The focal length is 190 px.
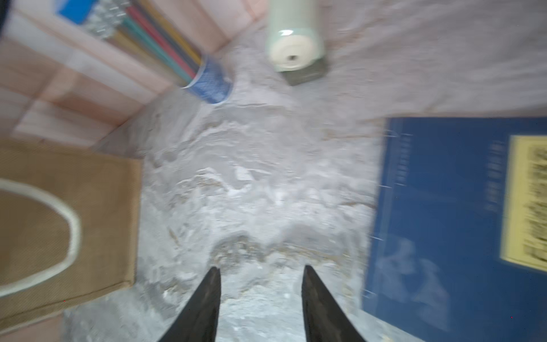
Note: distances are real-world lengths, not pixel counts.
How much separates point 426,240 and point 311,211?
110mm

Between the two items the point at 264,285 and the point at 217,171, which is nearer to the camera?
the point at 264,285

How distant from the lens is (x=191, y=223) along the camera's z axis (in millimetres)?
340

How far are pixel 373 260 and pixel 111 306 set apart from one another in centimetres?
55.3

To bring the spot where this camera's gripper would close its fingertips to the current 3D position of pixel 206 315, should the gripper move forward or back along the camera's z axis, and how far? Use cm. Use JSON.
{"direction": "back", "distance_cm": 2.4}

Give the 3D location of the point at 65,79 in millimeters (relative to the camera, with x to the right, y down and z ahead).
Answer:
(-399, -169, 385)

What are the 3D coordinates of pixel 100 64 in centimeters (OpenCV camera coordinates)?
(-32.1, -19.2, 37.8)

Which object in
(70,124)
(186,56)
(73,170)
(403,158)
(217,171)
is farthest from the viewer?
(70,124)

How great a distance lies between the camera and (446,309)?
16.0 centimetres

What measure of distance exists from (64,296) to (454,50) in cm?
61.0

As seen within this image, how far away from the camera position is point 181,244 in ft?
1.138

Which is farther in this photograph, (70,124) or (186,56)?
(70,124)

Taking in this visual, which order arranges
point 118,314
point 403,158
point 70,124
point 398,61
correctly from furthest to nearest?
point 70,124, point 118,314, point 398,61, point 403,158

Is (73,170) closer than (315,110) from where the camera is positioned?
No

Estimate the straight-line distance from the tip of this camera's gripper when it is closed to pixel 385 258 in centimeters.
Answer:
15.3

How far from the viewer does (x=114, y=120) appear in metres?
0.511

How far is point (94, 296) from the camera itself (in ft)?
1.131

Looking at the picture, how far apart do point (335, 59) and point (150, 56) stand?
0.226m

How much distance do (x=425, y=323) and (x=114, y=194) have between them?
515mm

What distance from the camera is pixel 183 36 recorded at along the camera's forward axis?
0.816 feet

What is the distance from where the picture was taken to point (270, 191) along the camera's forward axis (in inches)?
10.66

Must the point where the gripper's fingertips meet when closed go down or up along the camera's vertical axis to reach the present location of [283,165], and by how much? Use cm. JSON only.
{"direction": "up", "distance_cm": 5.5}

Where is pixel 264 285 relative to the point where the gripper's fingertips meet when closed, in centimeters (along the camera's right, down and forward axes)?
(0.0, 9.6, 16.2)

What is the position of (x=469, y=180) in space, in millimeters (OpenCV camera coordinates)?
(175, 9, 163)

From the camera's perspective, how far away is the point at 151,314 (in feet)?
1.184

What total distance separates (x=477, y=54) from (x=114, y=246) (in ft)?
1.944

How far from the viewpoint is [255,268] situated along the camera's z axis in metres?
0.267
